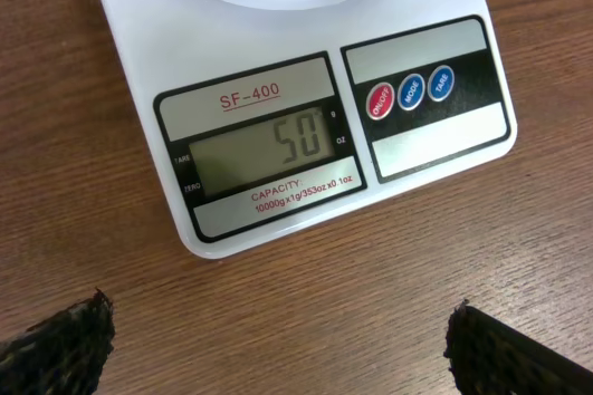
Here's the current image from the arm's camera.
* **the scale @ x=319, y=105 left-right relation to gripper:** Right.
* **delta to the display (gripper frame):** Left by 0.3 inches, up by 1.1 inches and forward by 2.3 inches.
